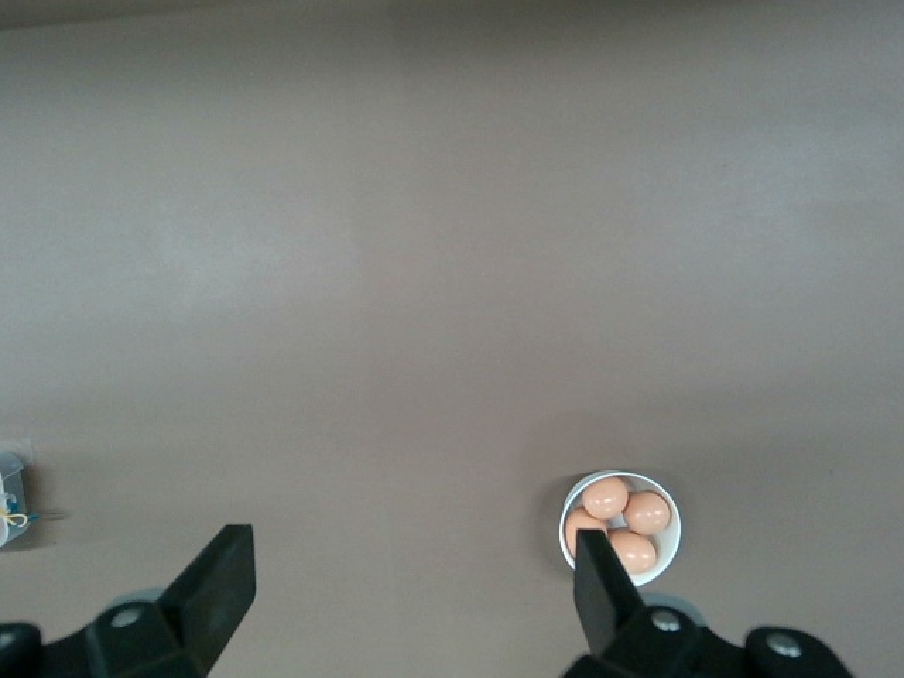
**Question:** Still short of the egg located at <647, 514> after the jaws advance 60 centimetres straight ahead? Answer yes or no.
**Answer:** no

**Question:** Still short of the white bowl located at <667, 543> after the jaws advance 20 centimetres straight ahead? Answer yes or no.
**Answer:** yes

**Question:** How far do I need to slide sideways to line up with the white bowl located at <667, 543>? Measure in cm.
**Answer:** Close to 21.9 centimetres to the right.

